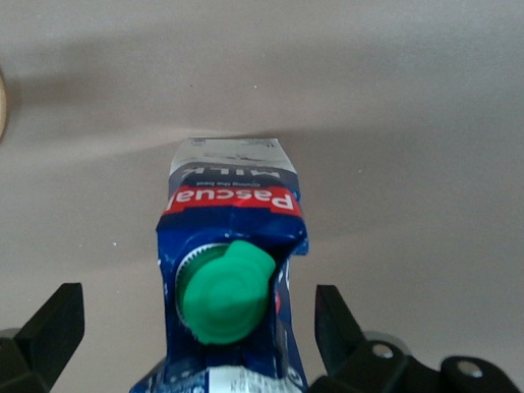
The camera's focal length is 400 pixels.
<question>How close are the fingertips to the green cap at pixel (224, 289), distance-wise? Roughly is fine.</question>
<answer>The gap is 4 centimeters.</answer>
